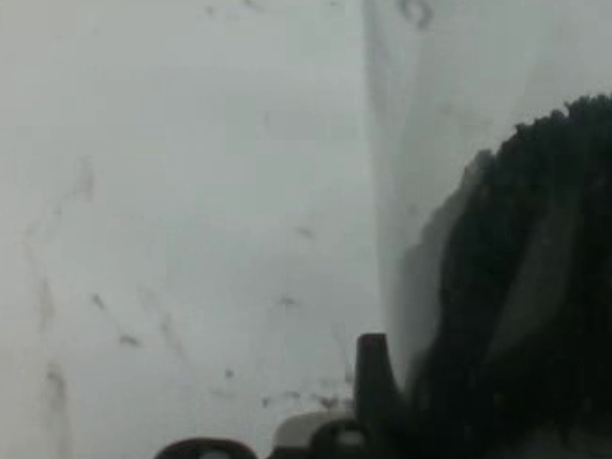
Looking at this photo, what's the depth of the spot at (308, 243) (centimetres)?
Roughly 29.7 centimetres from the viewpoint.
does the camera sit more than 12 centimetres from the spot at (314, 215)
yes
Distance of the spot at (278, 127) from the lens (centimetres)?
It's about 32.7 centimetres away.
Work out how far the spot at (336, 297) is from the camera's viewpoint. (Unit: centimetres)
Maybe 28.4 centimetres.
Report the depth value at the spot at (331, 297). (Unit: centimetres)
Its depth is about 28.5 centimetres.
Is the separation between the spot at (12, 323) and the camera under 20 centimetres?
no
